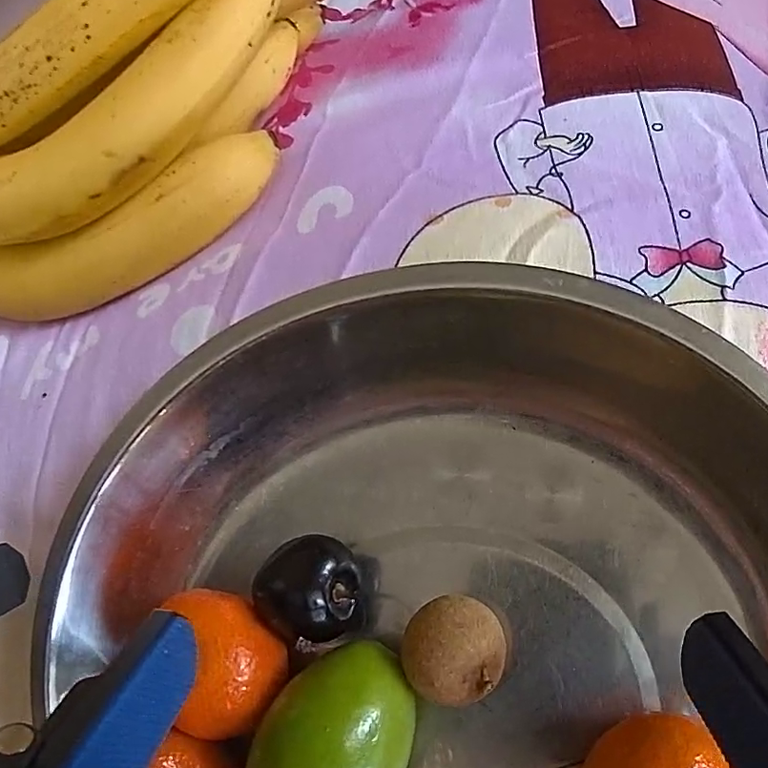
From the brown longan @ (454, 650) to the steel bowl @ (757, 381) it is 0.093 m.
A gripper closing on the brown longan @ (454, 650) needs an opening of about 0.027 m.
